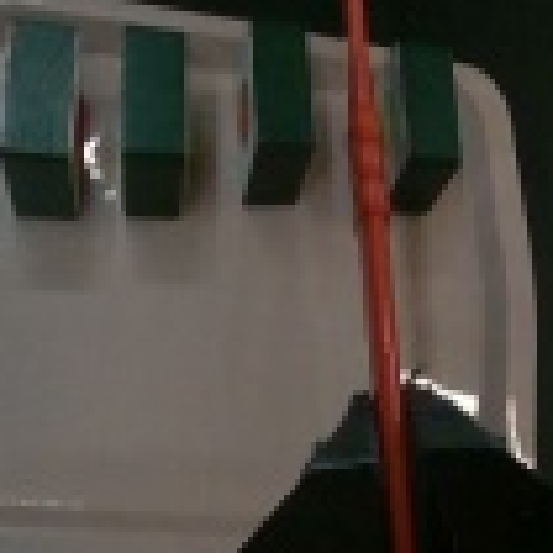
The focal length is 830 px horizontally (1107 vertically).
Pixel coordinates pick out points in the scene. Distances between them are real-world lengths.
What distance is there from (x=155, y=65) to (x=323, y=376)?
9.6cm

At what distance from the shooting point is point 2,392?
0.273 meters

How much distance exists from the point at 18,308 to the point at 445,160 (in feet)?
0.477

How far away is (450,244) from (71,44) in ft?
0.465

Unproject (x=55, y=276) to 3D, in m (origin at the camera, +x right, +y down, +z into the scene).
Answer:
(-0.072, 0.000, 0.285)

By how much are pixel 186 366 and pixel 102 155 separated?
63mm

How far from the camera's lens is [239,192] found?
301 millimetres

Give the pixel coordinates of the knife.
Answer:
(360,102)

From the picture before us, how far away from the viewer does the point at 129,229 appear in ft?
0.959

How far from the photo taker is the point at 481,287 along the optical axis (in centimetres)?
30.4

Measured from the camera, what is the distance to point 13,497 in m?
0.266

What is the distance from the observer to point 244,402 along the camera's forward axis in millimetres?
283

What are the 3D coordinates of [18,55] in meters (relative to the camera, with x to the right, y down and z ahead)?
(-0.079, -0.051, 0.267)

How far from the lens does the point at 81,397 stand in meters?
0.276

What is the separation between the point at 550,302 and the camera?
31.0 centimetres
